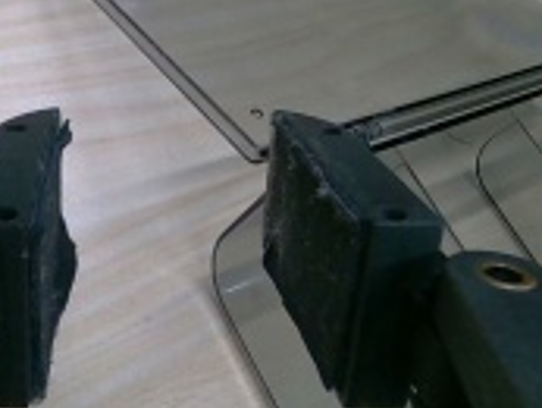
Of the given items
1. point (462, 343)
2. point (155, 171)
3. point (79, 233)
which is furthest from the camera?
point (155, 171)

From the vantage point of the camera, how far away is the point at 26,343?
0.080 m

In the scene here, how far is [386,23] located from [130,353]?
177 millimetres

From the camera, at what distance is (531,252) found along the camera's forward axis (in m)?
0.254

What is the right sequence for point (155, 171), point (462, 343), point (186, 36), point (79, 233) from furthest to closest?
point (186, 36) > point (155, 171) > point (79, 233) > point (462, 343)

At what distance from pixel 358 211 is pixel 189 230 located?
10.8cm

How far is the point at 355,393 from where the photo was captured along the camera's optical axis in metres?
0.091

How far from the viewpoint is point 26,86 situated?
0.180 meters

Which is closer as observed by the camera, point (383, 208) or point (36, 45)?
point (383, 208)

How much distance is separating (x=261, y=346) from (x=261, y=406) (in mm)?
15

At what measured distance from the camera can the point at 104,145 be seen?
7.27 inches

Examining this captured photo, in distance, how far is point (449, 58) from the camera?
0.951 ft

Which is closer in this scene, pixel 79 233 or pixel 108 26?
pixel 79 233

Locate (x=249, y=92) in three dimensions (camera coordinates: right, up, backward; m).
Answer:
(-0.008, 0.036, -0.223)

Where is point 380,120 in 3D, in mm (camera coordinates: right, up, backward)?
(25, 20, -175)

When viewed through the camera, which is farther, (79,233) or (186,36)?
(186,36)

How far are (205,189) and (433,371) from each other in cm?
12.1

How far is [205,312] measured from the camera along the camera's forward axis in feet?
0.583

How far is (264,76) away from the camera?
9.05 inches

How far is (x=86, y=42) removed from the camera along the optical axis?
7.78 inches

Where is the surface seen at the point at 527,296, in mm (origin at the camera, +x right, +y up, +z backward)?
(26, -9, -78)

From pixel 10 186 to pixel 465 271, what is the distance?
55 millimetres

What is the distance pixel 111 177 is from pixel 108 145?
10mm
